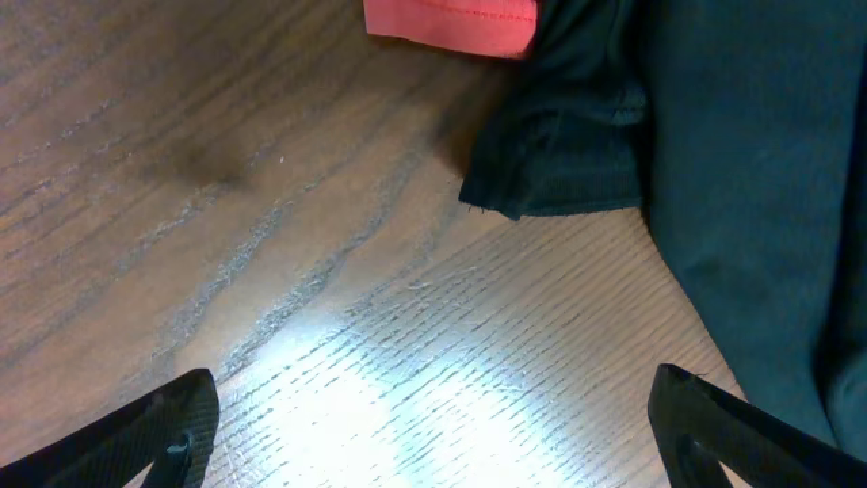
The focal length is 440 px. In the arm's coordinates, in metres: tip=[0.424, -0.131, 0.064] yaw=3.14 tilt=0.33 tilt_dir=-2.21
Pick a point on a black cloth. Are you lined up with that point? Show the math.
Black cloth: pixel (748, 65)
Where the gripper would land: (390, 300)
Offset right in the image ≈ 0.116 m
Offset up in the image ≈ 0.083 m
Image right, in the arm's axes = (cos(yaw), sin(yaw)) = (cos(3.14), sin(3.14)) = (-1.000, 0.002)
Image up, in the arm's axes = (-sin(yaw), cos(yaw)) = (-0.002, -1.000)
Move = offset right * image right + offset up * image up = 0.116 * (-1.000, 0.002) + 0.083 * (-0.002, -1.000) = (-0.116, -0.083) m
Goal = tip + move = (0.424, -0.131) + (-0.116, -0.083) = (0.308, -0.214) m
Length of the move = sqrt((-0.116)^2 + (-0.083)^2) = 0.143 m
Lined up (within 0.02 m)? 0.143 >= 0.02, so no
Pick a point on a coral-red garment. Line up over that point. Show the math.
Coral-red garment: pixel (485, 27)
Where the gripper would land: (390, 300)
Offset right in the image ≈ 0.030 m
Offset up in the image ≈ 0.094 m
Image right, in the arm's axes = (cos(yaw), sin(yaw)) = (cos(3.14), sin(3.14)) = (-1.000, 0.002)
Image up, in the arm's axes = (-sin(yaw), cos(yaw)) = (-0.002, -1.000)
Move = offset right * image right + offset up * image up = 0.030 * (-1.000, 0.002) + 0.094 * (-0.002, -1.000) = (-0.030, -0.094) m
Goal = tip + move = (0.424, -0.131) + (-0.030, -0.094) = (0.394, -0.225) m
Length of the move = sqrt((-0.030)^2 + (-0.094)^2) = 0.099 m
Lined up before the move (within 0.02 m)? 0.099 >= 0.02, so no
